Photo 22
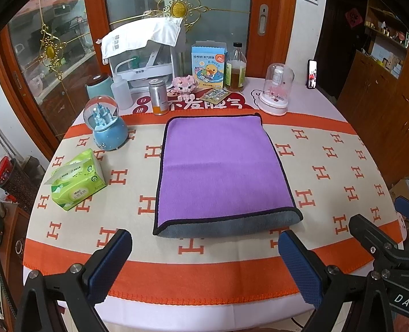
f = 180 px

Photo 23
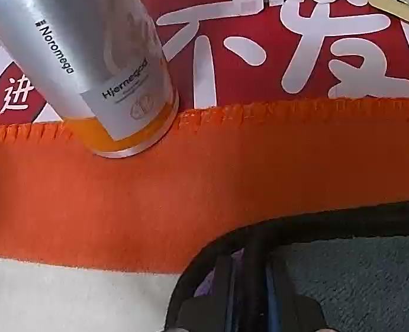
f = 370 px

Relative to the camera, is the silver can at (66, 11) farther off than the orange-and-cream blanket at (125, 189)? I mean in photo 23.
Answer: Nope.
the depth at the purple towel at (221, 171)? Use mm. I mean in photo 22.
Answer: 394
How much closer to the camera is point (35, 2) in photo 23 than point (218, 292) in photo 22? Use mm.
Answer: 152
